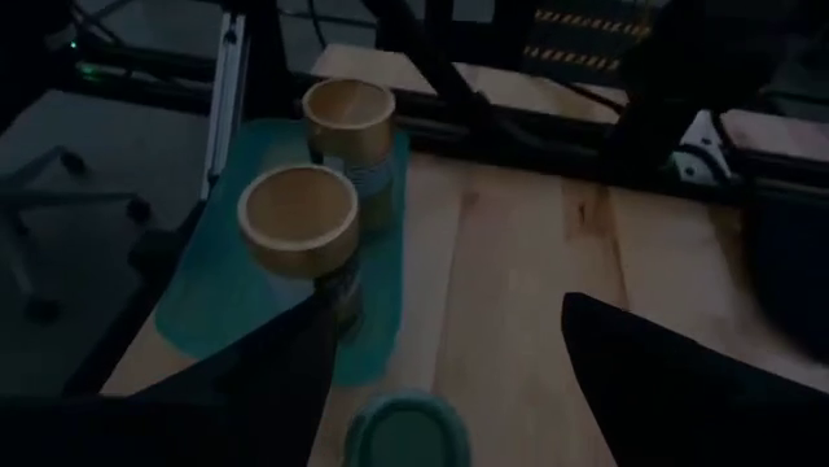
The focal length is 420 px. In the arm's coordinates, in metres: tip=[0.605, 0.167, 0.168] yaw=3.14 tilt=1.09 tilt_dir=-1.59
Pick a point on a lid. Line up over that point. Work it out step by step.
Lid: pixel (407, 432)
Spot straight below the gripper: (439, 401)
Offset right in the picture ≈ -0.012 m
Offset up in the picture ≈ -0.011 m
Picture right, in the arm's axes = (cos(yaw), sin(yaw)) = (cos(3.14), sin(3.14)) = (-1.000, 0.002)
Picture up, in the arm's axes = (-sin(yaw), cos(yaw)) = (-0.002, -1.000)
Move = offset right × picture right + offset up × picture up = -0.012 × (-1.000, 0.002) + (-0.011) × (-0.002, -1.000) = (0.012, 0.011) m
New position = tip + move = (0.605, 0.167) + (0.012, 0.011) = (0.617, 0.178) m
Distance to move = √(0.012² + 0.011²) = 0.016 m
Already lined up (within 0.02 m)? 0.016 < 0.02, so yes
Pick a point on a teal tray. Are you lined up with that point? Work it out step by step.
Teal tray: pixel (223, 299)
Spot straight below the gripper: (439, 401)
Offset right in the picture ≈ -0.115 m
Offset up in the picture ≈ 0.073 m
Picture right, in the arm's axes = (cos(yaw), sin(yaw)) = (cos(3.14), sin(3.14)) = (-1.000, 0.002)
Picture up, in the arm's axes = (-sin(yaw), cos(yaw)) = (-0.002, -1.000)
Move = offset right × picture right + offset up × picture up = -0.115 × (-1.000, 0.002) + 0.073 × (-0.002, -1.000) = (0.115, -0.073) m
New position = tip + move = (0.605, 0.167) + (0.115, -0.073) = (0.720, 0.094) m
Distance to move = √(0.115² + (-0.073)²) = 0.136 m
Lined up (within 0.02 m)? 0.136 ≥ 0.02, so no
